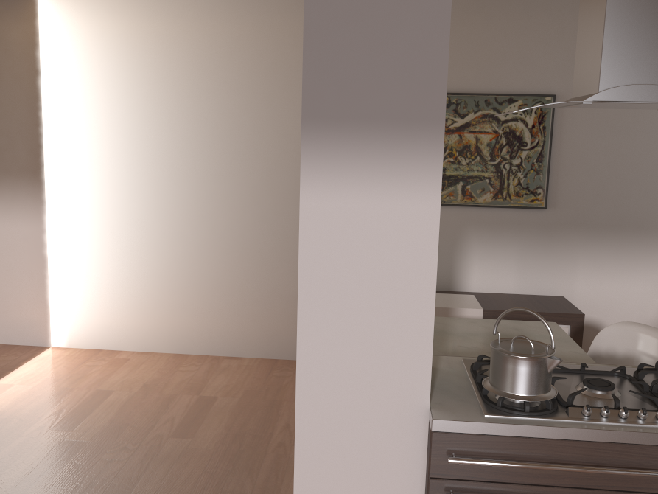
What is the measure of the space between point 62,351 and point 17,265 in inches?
30.1

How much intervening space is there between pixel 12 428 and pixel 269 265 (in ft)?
6.67

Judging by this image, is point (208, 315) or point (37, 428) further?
point (208, 315)

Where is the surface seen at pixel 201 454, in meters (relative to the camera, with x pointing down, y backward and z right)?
(1.11, -3.50, -0.68)

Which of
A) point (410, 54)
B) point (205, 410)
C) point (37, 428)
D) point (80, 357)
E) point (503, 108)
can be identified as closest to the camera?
point (410, 54)

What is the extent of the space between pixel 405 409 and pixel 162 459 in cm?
195

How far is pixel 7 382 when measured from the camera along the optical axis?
14.4 feet

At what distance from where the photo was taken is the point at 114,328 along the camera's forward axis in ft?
16.7

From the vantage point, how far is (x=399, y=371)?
1935 millimetres

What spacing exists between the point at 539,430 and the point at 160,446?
2.36 metres

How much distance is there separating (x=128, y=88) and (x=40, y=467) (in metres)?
2.74

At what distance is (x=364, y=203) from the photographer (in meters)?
1.86

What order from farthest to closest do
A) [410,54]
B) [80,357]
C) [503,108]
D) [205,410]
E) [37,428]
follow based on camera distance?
[80,357]
[503,108]
[205,410]
[37,428]
[410,54]

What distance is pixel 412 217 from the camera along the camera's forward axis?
186 centimetres

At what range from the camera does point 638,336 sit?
3.15 meters

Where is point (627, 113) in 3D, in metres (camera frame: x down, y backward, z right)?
(-0.92, -4.58, 2.07)

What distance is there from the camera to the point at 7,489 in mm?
3086

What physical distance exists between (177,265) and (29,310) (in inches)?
50.1

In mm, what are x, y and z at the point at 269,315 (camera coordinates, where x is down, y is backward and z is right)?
(521, -4991, -457)

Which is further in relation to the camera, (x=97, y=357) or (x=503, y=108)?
(x=97, y=357)

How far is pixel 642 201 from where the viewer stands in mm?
4668

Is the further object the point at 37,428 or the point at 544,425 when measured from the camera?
the point at 37,428

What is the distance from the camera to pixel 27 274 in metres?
5.08
